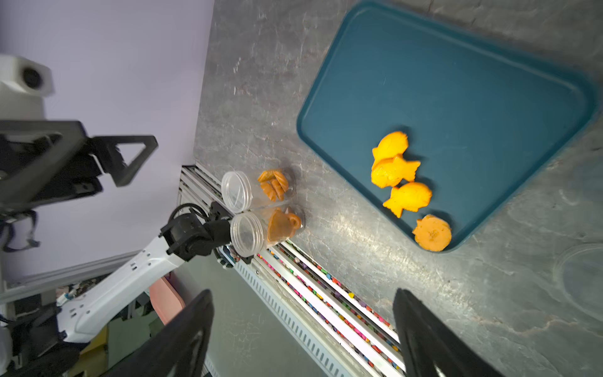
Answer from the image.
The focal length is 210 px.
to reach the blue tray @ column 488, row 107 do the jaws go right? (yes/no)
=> Yes.
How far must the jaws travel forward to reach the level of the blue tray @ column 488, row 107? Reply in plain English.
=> The axial distance from the jaws to the blue tray @ column 488, row 107 is 190 millimeters.
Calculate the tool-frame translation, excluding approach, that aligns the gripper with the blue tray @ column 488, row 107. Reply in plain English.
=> Aligning the claw with the blue tray @ column 488, row 107 in the tool frame takes 210 millimeters right and 52 millimeters up.
